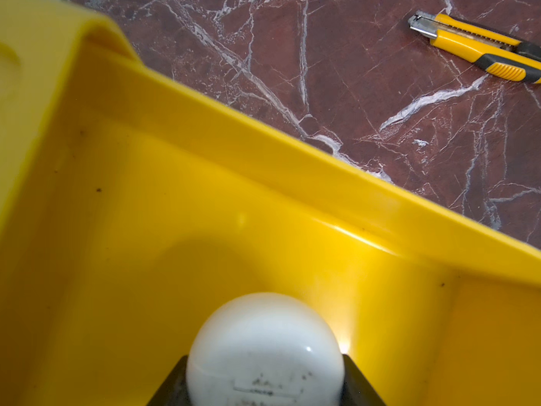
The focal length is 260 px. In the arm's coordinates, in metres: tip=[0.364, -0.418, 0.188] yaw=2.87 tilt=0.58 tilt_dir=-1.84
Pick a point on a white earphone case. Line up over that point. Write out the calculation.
White earphone case: at (264, 372)
Going straight down, the gripper lands at: (263, 363)
Offset right in the image ~ 0.001 m
Offset up in the image ~ 0.008 m (measured parallel to the ground, though from here the point appears below the landing spot)
Image right, in the arm's axes = (cos(yaw), sin(yaw)) = (cos(2.87), sin(2.87)) = (-0.963, 0.268)
Image up, in the arm's axes = (-sin(yaw), cos(yaw)) = (-0.268, -0.963)
Move = offset right * image right + offset up * image up = 0.001 * (-0.963, 0.268) + 0.008 * (-0.268, -0.963) = (-0.003, -0.007) m
New position = tip + move = (0.364, -0.418) + (-0.003, -0.007) = (0.361, -0.425) m
Distance to move = sqrt((-0.003)**2 + (-0.007)**2) = 0.008 m
Lined up before moving (within 0.02 m)? 0.008 < 0.02, so yes
